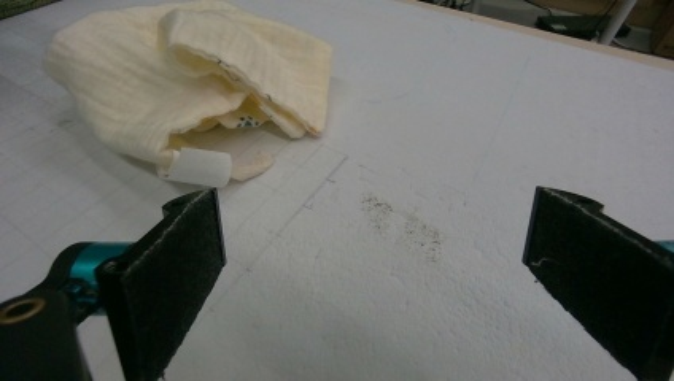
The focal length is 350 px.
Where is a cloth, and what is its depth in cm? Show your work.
Position in the image: (169, 69)
Edge pixels: (75, 99), (328, 75)
Size in the image = sqrt((328 - 75)^2 + (99 - 75)^2) = 254 px
Real size: about 15.8 cm
Distance = focal length * real size / size in the image = 350 * 15.8 / 254 = 21.8 cm
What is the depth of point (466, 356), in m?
0.142
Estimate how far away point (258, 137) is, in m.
0.233
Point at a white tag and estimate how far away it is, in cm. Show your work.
Position in the image: (199, 167)
Edge pixels: (171, 162), (229, 171)
Size in the image = sqrt((229 - 171)^2 + (171 - 162)^2) = 59 px
Real size: about 3.1 cm
Distance = focal length * real size / size in the image = 350 * 3.1 / 59 = 18.4 cm
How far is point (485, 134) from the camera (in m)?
0.241
